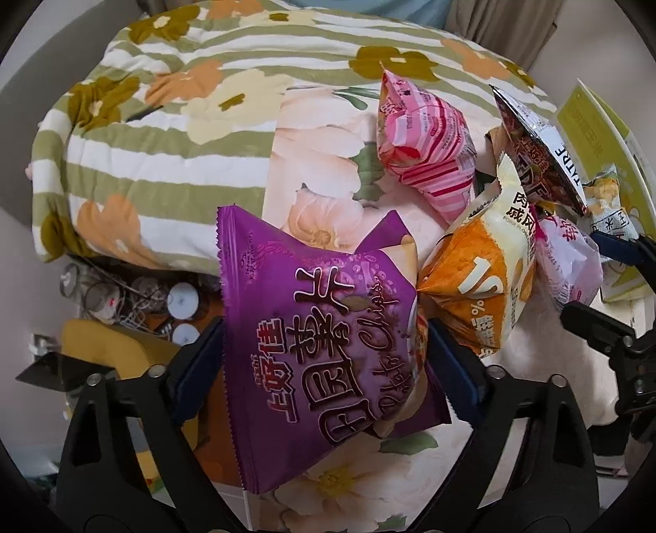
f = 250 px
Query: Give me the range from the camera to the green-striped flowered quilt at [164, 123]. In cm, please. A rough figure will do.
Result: Around 49 cm
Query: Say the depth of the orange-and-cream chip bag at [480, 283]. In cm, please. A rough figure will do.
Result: Around 10 cm
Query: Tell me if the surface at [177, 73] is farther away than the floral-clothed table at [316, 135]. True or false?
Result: True
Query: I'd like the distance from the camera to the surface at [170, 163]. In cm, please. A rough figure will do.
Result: Around 45 cm
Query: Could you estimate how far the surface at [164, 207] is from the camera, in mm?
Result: Around 438 mm
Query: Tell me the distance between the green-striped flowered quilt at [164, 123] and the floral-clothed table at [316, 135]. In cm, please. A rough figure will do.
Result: Around 53 cm
